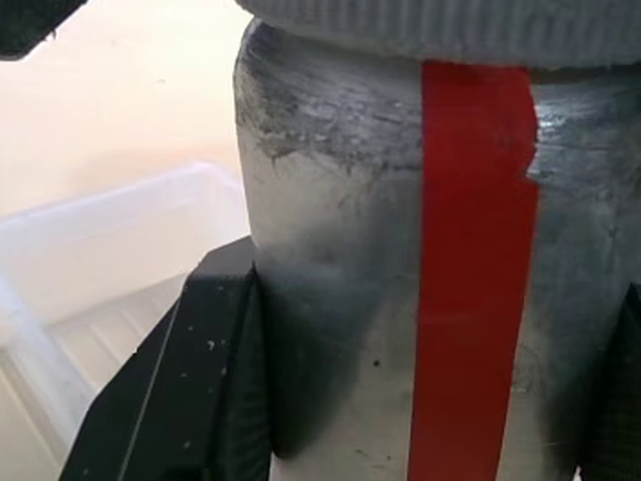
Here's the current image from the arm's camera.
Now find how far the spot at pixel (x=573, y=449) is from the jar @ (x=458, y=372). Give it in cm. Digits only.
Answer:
2.3
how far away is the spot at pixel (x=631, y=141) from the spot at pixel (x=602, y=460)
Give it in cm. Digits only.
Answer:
3.8
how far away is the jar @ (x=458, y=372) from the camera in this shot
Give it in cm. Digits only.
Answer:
6.8
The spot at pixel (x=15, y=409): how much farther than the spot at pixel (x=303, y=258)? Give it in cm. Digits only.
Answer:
15.8
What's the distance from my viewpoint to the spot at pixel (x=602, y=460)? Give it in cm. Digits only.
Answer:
7.8
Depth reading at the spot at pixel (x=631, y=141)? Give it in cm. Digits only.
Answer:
6.1
